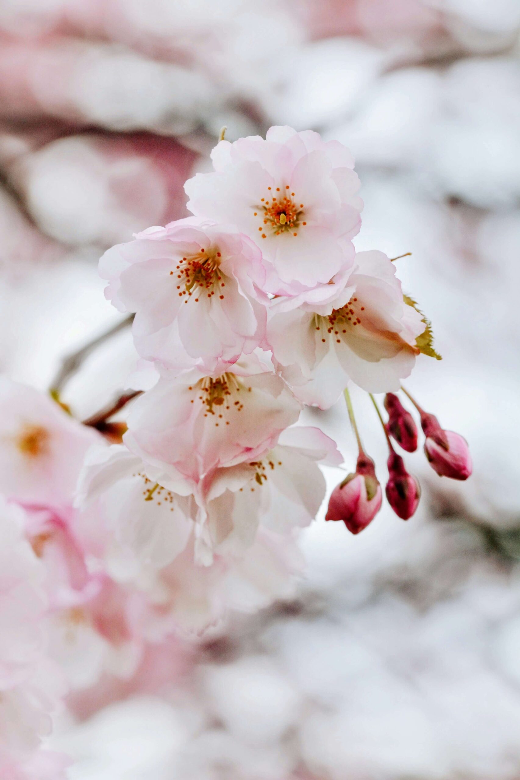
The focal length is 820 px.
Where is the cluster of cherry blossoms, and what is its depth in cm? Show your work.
Location: (259, 355)
Endpoints: (209, 564), (303, 133)
Apparent size = sqrt((303 - 209)^2 + (564 - 133)^2) = 441 px
Physical size: about 8.3 cm
Distance from the camera = focal length * physical size / apparent size = 820 * 8.3 / 441 = 15.4 cm
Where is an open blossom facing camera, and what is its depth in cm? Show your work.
Location: (211, 418)
Endpoints: (125, 443), (292, 395)
Apparent size = sqrt((292 - 125)^2 + (443 - 395)^2) = 174 px
Physical size: about 3.4 cm
Distance from the camera = focal length * physical size / apparent size = 820 * 3.4 / 174 = 16.0 cm
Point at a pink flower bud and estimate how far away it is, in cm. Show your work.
Location: (357, 497)
Endpoints: (346, 525), (371, 458)
Apparent size = sqrt((371 - 346)^2 + (525 - 458)^2) = 72 px
Physical size: about 1.5 cm
Distance from the camera = focal length * physical size / apparent size = 820 * 1.5 / 72 = 17.1 cm
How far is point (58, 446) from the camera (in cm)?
19.6
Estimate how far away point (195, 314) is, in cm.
15.1
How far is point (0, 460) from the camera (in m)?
0.20
